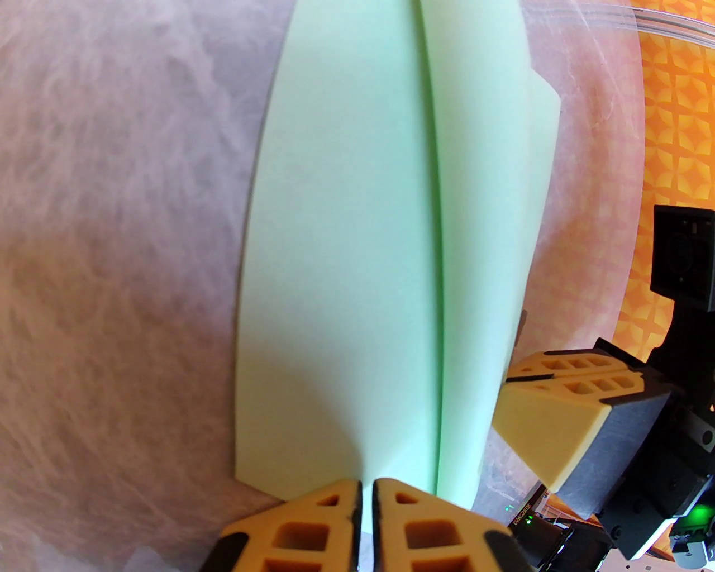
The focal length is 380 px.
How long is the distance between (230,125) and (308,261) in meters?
0.03

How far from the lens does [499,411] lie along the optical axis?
115mm

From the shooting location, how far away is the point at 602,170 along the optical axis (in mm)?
180

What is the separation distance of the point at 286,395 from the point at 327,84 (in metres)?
0.05

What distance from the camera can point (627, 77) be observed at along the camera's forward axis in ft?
0.74

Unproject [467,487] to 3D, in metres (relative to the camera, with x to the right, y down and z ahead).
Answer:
(0.041, 0.067, 0.117)

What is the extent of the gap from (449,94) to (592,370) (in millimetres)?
116

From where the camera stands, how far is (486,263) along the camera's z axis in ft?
0.26

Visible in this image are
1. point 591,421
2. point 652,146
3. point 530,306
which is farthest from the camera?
point 652,146

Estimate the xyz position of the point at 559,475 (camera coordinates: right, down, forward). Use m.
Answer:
(0.067, 0.057, 0.097)

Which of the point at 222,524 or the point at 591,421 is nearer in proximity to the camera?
the point at 222,524

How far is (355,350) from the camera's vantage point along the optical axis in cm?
7.3

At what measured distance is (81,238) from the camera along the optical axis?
0.118 feet

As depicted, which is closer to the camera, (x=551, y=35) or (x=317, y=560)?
(x=317, y=560)

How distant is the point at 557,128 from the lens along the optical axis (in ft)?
0.38

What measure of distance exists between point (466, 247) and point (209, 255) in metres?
0.05

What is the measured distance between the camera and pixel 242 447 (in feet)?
0.20
